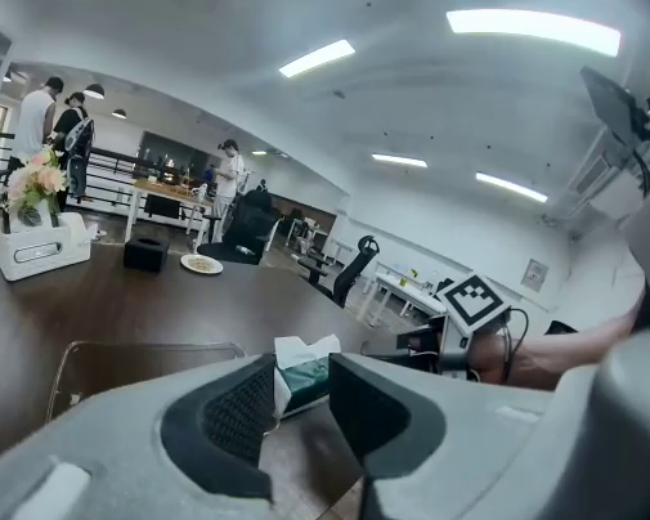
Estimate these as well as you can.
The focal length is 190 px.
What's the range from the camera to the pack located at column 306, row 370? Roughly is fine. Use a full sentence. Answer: The pack located at column 306, row 370 sits 1 ft from the camera.
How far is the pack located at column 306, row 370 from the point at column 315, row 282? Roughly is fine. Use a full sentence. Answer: Measured point to point, the pack located at column 306, row 370 and the point at column 315, row 282 are 4 ft apart.
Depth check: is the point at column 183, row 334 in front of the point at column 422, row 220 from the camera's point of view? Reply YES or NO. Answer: YES.
